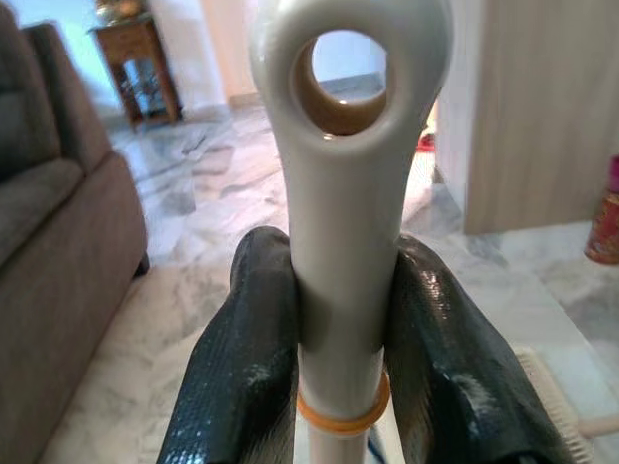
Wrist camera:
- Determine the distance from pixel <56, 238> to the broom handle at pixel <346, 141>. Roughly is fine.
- They're about 1009 millimeters apart.
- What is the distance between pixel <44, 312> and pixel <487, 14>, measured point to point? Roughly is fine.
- They're about 1181 millimeters apart.
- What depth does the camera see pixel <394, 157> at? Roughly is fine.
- The camera is 62 millimeters from pixel <394, 157>.
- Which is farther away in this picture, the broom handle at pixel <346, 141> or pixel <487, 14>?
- That would be pixel <487, 14>.
